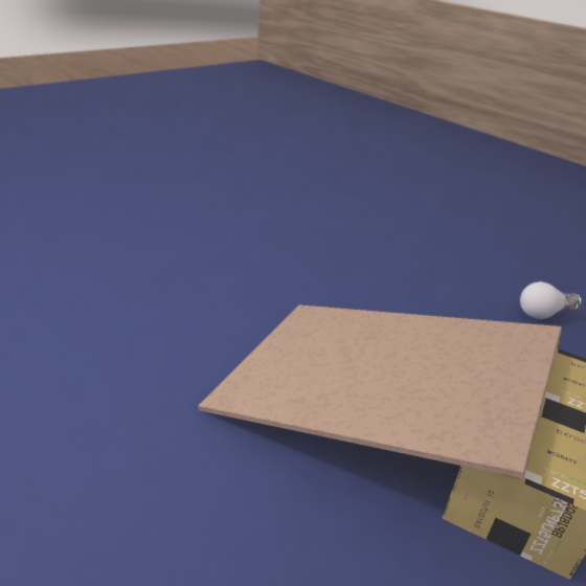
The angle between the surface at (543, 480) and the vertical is 90 deg.
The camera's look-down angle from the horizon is 33 deg.
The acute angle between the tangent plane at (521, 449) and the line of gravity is 73 deg.
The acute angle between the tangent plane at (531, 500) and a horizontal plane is 90 deg.
